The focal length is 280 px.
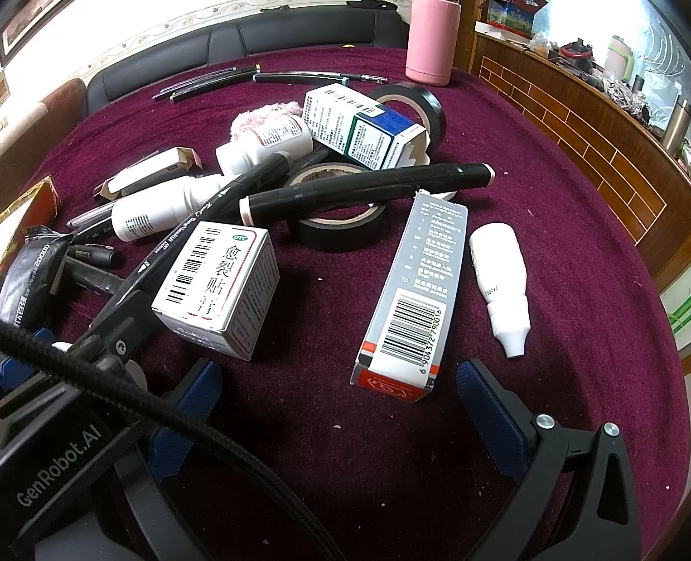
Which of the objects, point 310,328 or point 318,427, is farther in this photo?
point 310,328

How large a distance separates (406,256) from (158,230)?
0.472 ft

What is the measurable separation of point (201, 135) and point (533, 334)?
31.0 centimetres

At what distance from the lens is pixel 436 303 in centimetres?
9.7

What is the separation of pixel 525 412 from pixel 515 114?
1.190ft

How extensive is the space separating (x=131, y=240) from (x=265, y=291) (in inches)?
4.41

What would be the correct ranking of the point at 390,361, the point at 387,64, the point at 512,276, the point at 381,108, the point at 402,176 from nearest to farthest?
the point at 390,361, the point at 512,276, the point at 402,176, the point at 381,108, the point at 387,64

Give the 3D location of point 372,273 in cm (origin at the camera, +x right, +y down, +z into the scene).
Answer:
(1.3, -0.4, 13.6)

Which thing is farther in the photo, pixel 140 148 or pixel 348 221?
pixel 140 148

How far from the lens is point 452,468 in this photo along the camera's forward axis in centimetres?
8.6

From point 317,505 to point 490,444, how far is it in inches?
2.59

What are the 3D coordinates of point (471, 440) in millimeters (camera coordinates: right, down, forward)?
(52, 65, 92)

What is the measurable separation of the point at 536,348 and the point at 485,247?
0.06 metres

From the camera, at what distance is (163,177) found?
16.4cm

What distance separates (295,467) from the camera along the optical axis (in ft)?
0.29

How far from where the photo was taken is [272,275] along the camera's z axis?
0.12 meters

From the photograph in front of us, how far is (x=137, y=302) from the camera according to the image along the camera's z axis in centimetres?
9.7

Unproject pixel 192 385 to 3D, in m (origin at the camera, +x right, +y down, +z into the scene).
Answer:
(-0.052, 0.036, 0.081)

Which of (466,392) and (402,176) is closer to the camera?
(466,392)

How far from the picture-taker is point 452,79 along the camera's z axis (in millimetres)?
330

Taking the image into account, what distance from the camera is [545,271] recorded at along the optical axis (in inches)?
5.47

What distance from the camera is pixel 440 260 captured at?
0.11 m

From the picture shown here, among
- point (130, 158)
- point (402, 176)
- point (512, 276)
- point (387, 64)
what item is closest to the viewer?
point (512, 276)
